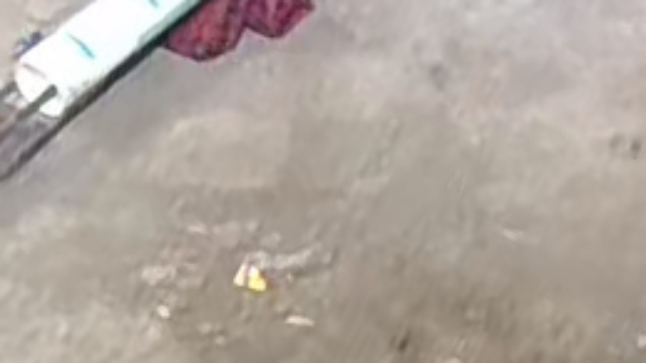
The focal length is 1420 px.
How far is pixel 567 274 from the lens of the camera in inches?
36.51

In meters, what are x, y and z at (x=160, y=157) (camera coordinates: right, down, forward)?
(-0.114, -0.017, 0.998)

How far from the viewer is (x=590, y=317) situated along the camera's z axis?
2.955ft

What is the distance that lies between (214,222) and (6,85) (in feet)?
0.624

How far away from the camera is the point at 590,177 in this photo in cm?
98.6

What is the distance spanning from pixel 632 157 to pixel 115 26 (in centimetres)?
38.4

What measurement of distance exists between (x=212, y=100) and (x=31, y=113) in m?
0.129

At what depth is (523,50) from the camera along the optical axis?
1.073 meters

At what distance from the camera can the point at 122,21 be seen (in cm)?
103.8

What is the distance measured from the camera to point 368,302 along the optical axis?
91.5 centimetres

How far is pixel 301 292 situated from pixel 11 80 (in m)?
0.273

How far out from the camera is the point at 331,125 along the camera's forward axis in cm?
102.2

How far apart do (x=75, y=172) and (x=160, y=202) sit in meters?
0.066

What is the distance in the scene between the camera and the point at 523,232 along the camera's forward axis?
95.4 cm

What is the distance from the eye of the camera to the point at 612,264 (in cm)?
93.3

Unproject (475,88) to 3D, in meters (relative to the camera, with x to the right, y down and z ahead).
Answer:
(0.113, -0.069, 1.042)

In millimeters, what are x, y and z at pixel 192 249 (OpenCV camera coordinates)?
(-86, 45, 947)

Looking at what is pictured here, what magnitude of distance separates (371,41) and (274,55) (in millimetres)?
74
